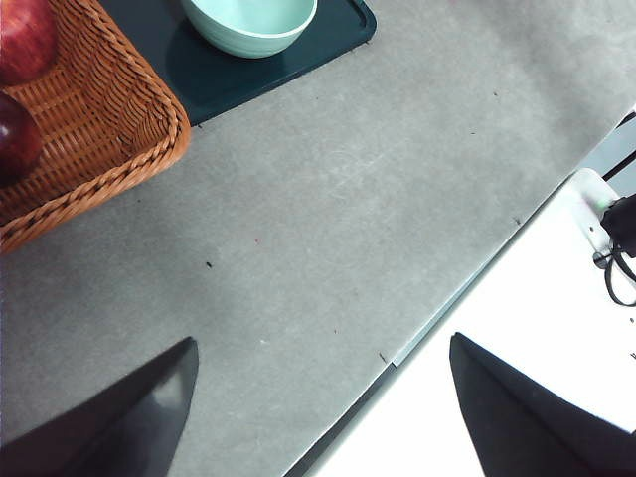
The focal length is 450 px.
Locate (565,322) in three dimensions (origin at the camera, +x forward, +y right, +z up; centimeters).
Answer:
(44.7, 23.7, -8.2)

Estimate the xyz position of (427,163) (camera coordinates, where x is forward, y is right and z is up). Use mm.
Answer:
(459, 104, 77)

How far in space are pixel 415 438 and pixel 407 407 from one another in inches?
0.91

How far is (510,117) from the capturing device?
20.66 inches

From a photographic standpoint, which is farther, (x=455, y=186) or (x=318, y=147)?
(x=455, y=186)

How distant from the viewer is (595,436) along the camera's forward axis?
7.3cm

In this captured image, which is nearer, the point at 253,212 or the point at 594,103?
the point at 253,212

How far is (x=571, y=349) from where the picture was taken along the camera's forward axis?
1.439ft

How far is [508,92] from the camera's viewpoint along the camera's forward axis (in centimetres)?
53.9

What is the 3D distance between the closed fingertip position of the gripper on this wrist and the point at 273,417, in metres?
0.231

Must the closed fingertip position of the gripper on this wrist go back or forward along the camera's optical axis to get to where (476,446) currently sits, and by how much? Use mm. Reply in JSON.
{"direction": "back", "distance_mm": 18}

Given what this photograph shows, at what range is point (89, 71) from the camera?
33.3cm

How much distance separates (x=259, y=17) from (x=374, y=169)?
0.184 metres

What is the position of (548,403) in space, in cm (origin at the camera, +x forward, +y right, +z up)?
(8.4, 4.1, -3.0)

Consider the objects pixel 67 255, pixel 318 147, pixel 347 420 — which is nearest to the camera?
pixel 67 255

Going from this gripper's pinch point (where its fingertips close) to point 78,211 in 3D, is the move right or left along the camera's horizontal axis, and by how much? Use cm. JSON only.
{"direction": "left", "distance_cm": 15.0}

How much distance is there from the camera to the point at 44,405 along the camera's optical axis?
0.928ft

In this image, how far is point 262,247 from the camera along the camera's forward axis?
1.208 feet

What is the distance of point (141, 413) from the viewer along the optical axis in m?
0.091

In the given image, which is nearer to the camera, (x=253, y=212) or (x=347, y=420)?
(x=347, y=420)

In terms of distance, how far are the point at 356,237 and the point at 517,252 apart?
0.576ft

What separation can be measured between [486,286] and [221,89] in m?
0.304

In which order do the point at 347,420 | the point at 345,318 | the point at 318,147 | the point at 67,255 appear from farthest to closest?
the point at 318,147 → the point at 345,318 → the point at 347,420 → the point at 67,255

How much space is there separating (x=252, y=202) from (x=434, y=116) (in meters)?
0.230

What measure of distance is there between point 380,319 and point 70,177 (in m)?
0.262

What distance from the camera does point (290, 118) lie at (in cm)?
42.0

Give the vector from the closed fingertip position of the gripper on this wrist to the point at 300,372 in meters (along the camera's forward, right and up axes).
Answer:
(0.222, -0.020, -0.072)
